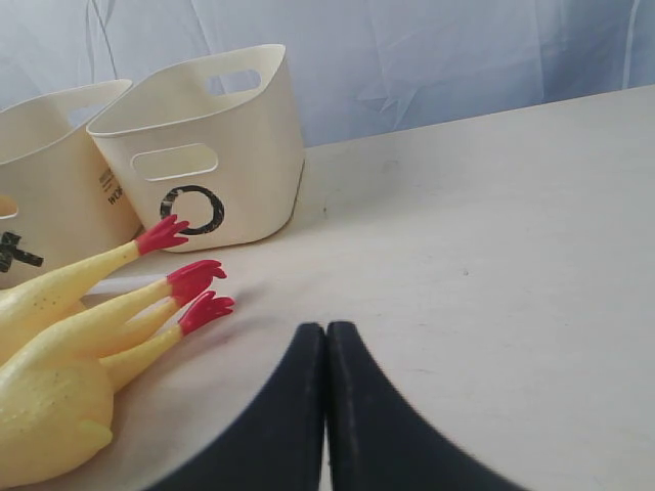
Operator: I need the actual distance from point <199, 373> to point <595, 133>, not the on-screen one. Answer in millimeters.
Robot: 464 millimeters
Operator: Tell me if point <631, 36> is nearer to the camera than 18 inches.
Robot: no
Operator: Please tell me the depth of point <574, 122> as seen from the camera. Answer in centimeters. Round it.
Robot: 57 centimeters
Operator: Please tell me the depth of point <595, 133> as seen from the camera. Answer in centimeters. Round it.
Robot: 54 centimeters
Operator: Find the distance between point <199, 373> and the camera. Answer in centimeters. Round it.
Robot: 38 centimeters
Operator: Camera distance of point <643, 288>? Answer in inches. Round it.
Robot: 14 inches
